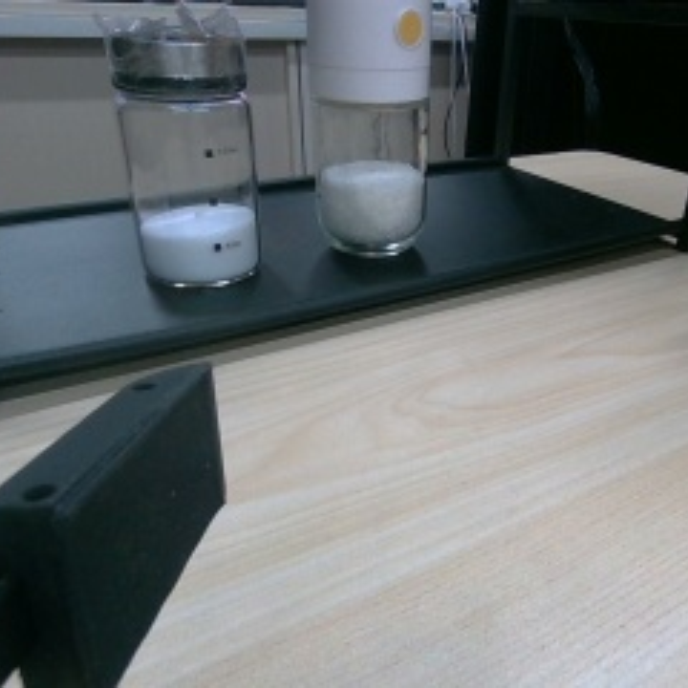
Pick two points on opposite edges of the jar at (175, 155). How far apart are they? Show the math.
Real span ≈ 5.3 cm
Endpoints: (126, 163), (251, 145)
Apparent span = √((251 − 126)² + (163 − 145)²) = 126 px
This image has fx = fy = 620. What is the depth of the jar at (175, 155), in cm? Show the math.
Distance from the camera = focal length × real span / apparent span = 620 × 5.3 / 126 = 26.1 cm
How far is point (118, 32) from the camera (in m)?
0.247
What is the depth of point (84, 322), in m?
0.259
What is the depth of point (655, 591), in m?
0.162
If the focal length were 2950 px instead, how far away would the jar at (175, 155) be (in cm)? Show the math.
Distance from the camera = focal length × real span / apparent span = 2950 × 5.3 / 126 = 124.1 cm
